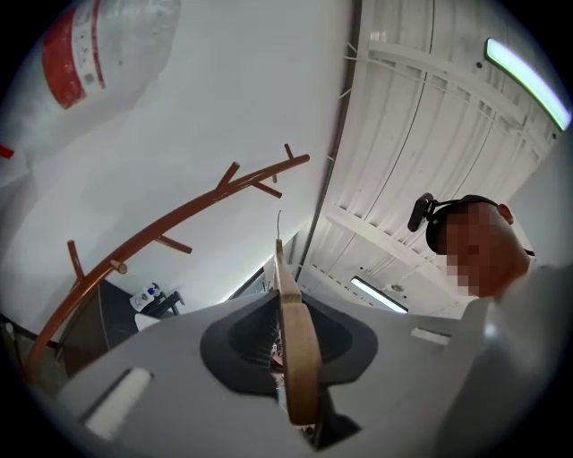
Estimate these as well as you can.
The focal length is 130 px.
Question: Does this frame include the coat rack? Return a boolean.
Answer: true

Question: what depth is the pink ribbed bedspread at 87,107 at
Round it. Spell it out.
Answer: not in the image

